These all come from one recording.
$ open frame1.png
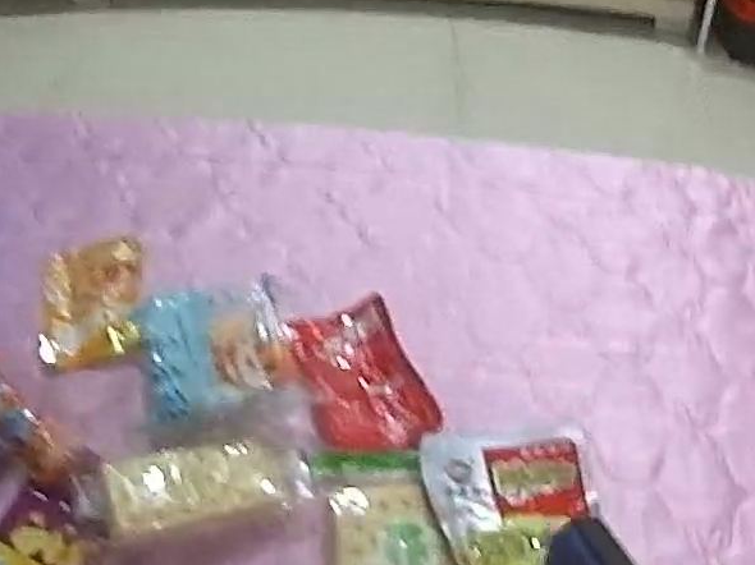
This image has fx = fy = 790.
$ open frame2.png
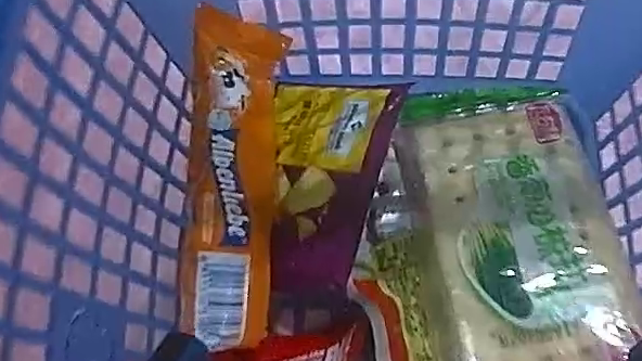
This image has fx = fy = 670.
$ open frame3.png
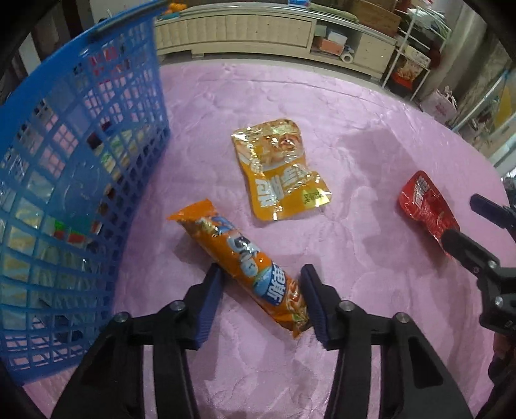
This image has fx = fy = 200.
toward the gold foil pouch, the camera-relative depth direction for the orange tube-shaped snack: farther
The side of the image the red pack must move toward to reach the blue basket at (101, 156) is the left.
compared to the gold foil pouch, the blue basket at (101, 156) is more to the left in this shot.
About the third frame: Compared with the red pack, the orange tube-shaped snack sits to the left in the photo.
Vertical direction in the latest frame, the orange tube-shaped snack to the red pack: up.
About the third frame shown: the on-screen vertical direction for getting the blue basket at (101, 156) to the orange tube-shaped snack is down
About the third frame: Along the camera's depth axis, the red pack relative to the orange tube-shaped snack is farther.
